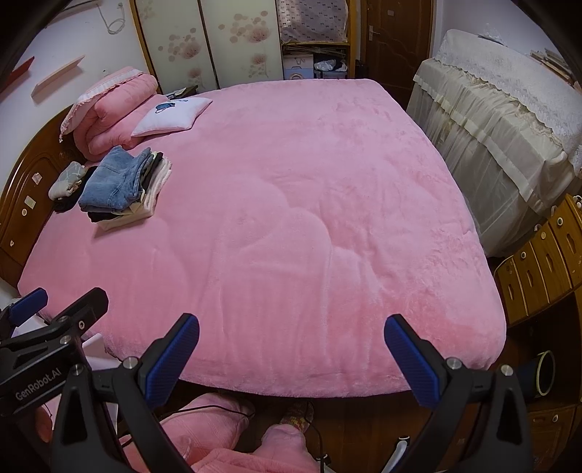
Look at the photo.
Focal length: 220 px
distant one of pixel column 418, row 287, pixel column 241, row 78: Pixel column 241, row 78.
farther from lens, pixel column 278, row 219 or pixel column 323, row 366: Pixel column 278, row 219.
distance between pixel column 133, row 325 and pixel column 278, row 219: 432 millimeters.
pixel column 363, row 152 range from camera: 632 millimeters.
